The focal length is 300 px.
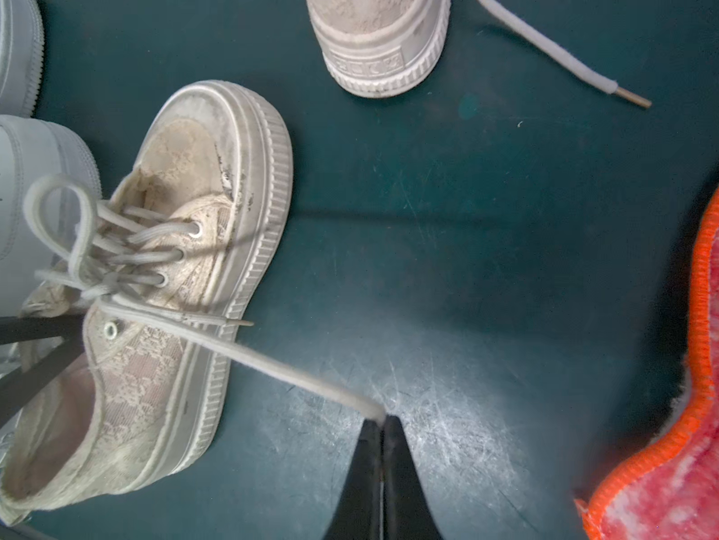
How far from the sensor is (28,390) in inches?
6.42

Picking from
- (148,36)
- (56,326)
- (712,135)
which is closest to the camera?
(712,135)

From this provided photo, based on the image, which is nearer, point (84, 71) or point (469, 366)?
point (469, 366)

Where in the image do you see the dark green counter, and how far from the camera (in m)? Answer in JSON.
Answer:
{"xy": [449, 234], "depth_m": 0.185}

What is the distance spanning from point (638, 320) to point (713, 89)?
11.8 cm

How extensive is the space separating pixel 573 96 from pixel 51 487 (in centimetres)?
34.5

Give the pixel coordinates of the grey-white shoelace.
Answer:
(286, 369)

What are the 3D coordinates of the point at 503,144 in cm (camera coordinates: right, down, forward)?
(8.7, -7.0, 17.8)

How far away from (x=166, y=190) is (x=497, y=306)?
0.217 meters

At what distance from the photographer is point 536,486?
167 mm

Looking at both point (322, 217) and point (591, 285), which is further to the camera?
point (322, 217)

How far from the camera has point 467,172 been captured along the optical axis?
18.4 cm

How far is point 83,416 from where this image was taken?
7.28 inches

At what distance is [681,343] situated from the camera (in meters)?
0.150

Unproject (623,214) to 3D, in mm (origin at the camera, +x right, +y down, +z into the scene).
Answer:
(144, -28, 159)

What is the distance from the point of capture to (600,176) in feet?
0.534

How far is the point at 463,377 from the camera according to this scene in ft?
0.592

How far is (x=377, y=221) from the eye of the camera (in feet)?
0.653

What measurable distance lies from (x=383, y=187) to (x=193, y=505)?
259 mm
